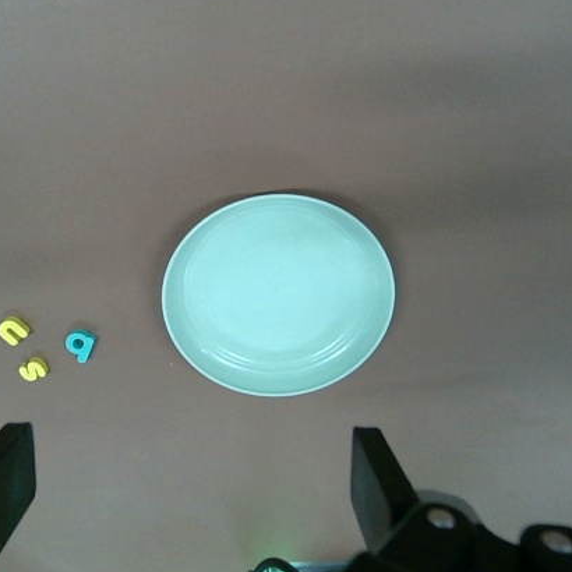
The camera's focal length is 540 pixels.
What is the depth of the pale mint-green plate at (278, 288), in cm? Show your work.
True size ≈ 19.7 cm
Opposite edges: (162, 295), (394, 295)
Apparent size = 394 - 162 = 232 px
Depth = focal length · true size / apparent size = 540 · 19.7 / 232 = 45.9 cm
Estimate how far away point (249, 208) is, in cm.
44.7
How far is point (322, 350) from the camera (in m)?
0.498
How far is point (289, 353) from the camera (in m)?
0.503
